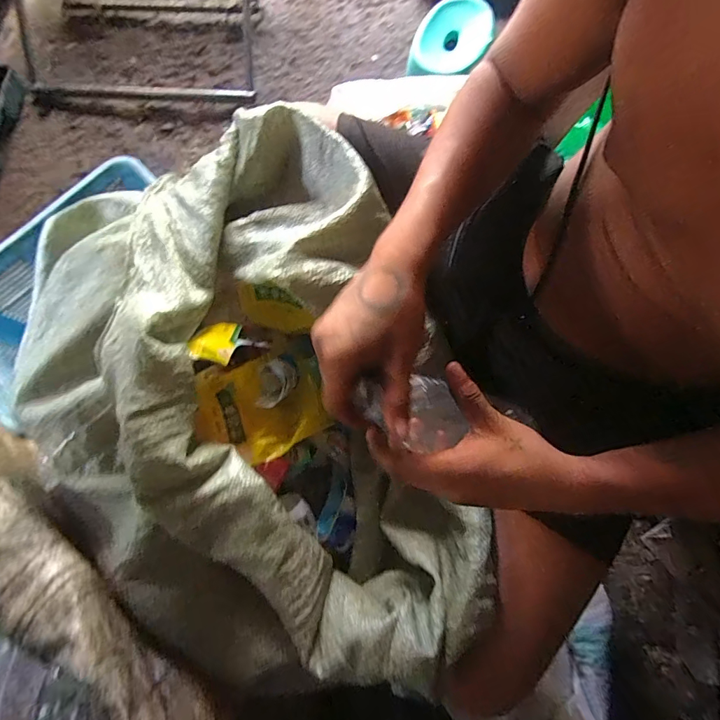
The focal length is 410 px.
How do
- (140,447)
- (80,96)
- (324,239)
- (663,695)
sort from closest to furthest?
1. (140,447)
2. (324,239)
3. (663,695)
4. (80,96)

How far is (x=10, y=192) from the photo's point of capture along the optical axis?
45.67 inches

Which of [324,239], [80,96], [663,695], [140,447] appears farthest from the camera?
[80,96]

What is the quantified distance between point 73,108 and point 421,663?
1597 millimetres

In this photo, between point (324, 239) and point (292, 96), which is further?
point (292, 96)

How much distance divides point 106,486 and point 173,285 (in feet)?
0.816

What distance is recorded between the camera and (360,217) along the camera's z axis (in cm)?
47.5

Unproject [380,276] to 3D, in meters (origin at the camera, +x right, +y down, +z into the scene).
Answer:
(0.016, -0.064, 0.308)

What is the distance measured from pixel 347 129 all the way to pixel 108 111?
1063 millimetres

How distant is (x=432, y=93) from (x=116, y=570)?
40.62 inches

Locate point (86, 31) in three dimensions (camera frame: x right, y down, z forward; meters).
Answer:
(-0.845, -1.014, 1.204)

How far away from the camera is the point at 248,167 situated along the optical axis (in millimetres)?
516

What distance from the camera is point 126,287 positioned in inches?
18.82

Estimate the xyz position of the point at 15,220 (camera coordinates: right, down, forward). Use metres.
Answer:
(-1.028, -0.416, 1.184)

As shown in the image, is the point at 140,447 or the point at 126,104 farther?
the point at 126,104

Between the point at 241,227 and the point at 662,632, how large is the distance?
3.614 ft

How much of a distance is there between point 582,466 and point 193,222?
0.491m

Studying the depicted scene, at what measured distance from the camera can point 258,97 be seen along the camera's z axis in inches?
47.24

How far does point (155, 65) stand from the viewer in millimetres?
1184

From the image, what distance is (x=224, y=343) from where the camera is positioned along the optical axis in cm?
48.5

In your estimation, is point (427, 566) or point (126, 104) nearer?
point (427, 566)

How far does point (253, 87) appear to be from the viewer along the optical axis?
119.4cm

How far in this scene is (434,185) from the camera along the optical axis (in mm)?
329
